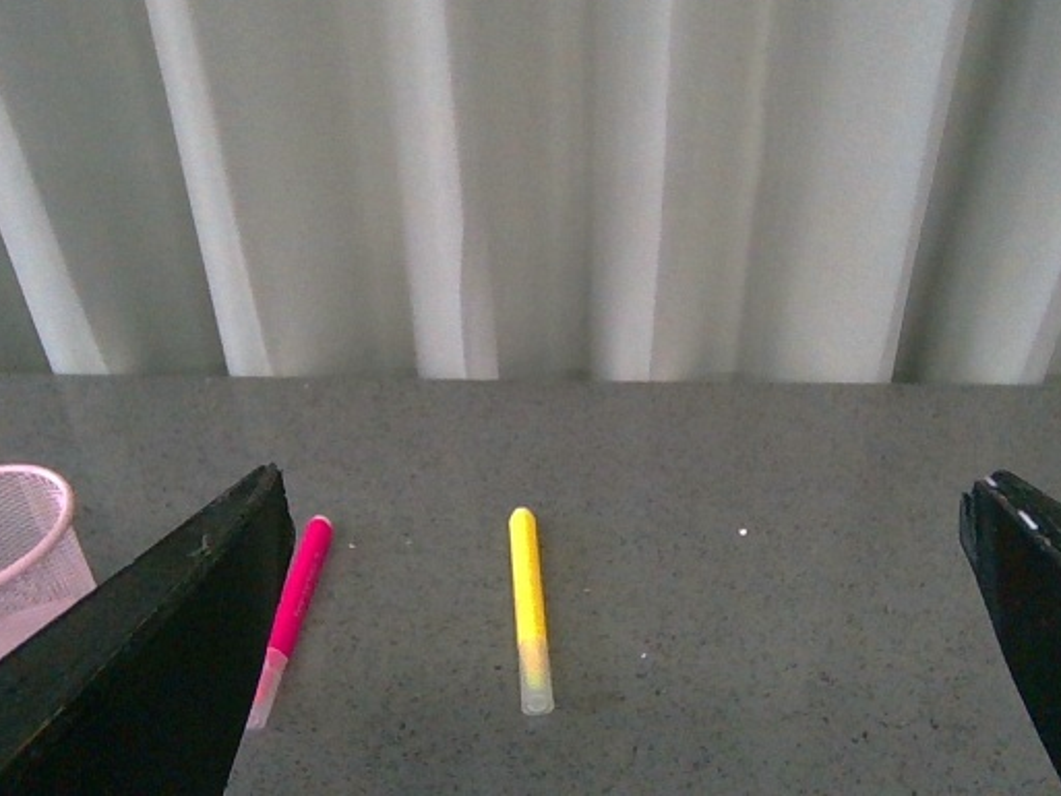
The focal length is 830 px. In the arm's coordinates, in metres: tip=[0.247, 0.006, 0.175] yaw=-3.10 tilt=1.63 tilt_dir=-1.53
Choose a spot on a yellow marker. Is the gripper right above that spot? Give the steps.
Yellow marker: at (530, 608)
Where the gripper would land: below the image
Offset right in the image ≈ -0.025 m
Offset up in the image ≈ 0.237 m
Image right, in the arm's axes = (cos(yaw), sin(yaw)) = (cos(-3.10), sin(-3.10)) = (-0.999, -0.042)
Image up, in the arm's axes = (-sin(yaw), cos(yaw)) = (0.042, -0.999)
Move = offset right × image right + offset up × image up = -0.025 × (-0.999, -0.042) + 0.237 × (0.042, -0.999) = (0.035, -0.236) m
Target = tip + move = (0.247, 0.006) + (0.035, -0.236) = (0.282, -0.230) m
Length of the move = √(0.035² + (-0.236)²) = 0.239 m
Lined up (within 0.02 m)? 0.239 ≥ 0.02, so no
